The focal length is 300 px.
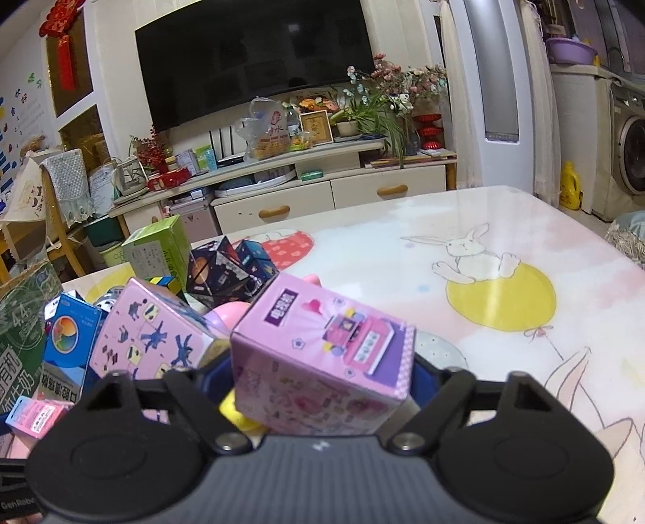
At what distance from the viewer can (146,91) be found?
1074 mm

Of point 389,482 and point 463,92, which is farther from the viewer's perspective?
point 463,92

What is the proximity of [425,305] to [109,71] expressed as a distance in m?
1.85

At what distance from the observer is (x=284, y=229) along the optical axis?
419 mm

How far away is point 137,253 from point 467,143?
1255 millimetres

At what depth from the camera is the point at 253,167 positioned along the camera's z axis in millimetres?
1139

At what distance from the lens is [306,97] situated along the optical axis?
1.22 m

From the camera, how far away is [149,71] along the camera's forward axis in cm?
101.9

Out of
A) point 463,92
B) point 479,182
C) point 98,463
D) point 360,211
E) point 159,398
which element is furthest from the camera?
point 479,182

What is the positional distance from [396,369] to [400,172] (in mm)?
1193

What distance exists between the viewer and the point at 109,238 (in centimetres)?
126.9

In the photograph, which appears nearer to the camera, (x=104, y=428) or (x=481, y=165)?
(x=104, y=428)

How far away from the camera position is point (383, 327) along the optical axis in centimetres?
11.5

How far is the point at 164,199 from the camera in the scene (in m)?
1.17

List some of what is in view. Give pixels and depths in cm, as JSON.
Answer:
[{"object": "worktop", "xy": [524, 250], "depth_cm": 25.8}, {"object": "dark television", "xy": [254, 61], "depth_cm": 107.6}, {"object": "tilted pink box", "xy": [323, 347], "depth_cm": 10.3}]

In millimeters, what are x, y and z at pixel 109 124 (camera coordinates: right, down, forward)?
(-1159, -856, 1155)

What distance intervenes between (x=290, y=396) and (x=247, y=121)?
1.24 m

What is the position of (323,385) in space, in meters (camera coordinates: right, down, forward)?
(0.001, 0.035, 0.098)
